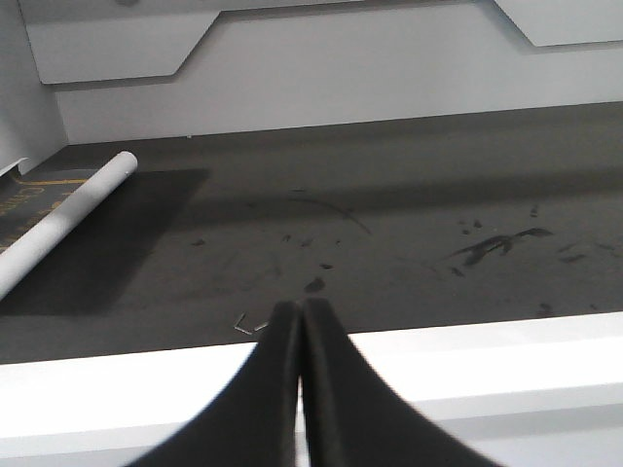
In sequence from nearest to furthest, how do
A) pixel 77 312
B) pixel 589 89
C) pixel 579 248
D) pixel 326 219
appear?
1. pixel 77 312
2. pixel 579 248
3. pixel 326 219
4. pixel 589 89

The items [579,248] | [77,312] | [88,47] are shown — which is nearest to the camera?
[77,312]

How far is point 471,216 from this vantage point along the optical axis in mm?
569

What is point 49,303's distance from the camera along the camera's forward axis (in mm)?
461

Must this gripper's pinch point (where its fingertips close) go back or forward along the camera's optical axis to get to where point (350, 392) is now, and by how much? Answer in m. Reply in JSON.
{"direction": "back", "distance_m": 0.044}

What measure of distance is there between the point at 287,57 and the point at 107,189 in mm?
466

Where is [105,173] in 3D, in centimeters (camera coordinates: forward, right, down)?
(70.6, -28.5, -5.9)

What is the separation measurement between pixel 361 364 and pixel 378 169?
2.218ft

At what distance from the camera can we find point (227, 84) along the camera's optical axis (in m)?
0.984

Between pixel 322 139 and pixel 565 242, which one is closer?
pixel 565 242

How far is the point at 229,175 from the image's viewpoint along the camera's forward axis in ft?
2.530

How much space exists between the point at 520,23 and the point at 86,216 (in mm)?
859

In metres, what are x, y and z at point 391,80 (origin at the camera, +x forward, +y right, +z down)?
(0.992, 0.190, -0.276)

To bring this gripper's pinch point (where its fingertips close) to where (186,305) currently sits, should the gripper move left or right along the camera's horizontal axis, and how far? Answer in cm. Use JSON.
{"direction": "left", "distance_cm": 10.4}

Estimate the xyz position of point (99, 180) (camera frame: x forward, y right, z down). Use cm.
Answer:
(68.3, -28.4, -4.7)

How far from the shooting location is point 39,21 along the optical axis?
0.903m

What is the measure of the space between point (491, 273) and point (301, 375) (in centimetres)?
40.0

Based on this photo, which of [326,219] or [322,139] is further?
[322,139]

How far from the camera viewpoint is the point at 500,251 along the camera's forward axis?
1.603 ft

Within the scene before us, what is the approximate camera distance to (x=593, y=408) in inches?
12.89

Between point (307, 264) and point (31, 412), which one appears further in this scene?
point (307, 264)

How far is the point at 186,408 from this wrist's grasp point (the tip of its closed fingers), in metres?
0.229

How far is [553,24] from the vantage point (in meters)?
0.941

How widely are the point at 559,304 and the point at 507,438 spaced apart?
12.9 cm

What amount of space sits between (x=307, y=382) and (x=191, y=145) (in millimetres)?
897

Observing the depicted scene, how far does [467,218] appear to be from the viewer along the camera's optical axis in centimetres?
56.5

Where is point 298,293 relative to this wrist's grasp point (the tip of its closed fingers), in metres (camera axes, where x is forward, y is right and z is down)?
(0.325, -0.002, 0.044)
